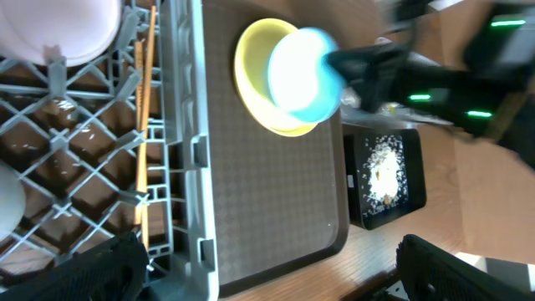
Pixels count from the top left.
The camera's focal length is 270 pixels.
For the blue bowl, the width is 95mm.
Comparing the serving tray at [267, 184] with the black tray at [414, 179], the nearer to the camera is the serving tray.
